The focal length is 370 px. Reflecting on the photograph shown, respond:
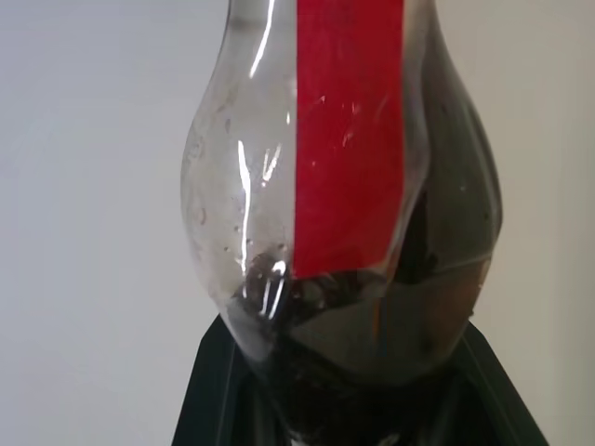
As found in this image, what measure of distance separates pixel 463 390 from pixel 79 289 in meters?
0.334

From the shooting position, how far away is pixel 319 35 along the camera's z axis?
7.6cm

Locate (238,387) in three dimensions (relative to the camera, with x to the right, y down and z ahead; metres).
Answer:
(-0.010, 0.028, 0.063)

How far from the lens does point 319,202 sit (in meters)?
0.078

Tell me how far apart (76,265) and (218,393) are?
0.311m

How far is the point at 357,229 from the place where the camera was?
3.00 inches

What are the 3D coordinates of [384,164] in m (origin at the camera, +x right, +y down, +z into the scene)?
(0.018, -0.012, 0.076)

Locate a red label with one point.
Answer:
(349,130)

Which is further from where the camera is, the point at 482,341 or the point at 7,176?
the point at 7,176

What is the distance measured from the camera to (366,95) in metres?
0.075

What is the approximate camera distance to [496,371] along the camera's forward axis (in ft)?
0.223

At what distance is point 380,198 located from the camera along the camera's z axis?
77 millimetres

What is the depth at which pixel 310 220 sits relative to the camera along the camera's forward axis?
7.8 cm

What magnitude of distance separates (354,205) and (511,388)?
1.77 inches

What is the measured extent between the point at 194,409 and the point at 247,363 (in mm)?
12

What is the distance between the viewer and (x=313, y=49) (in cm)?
7.7
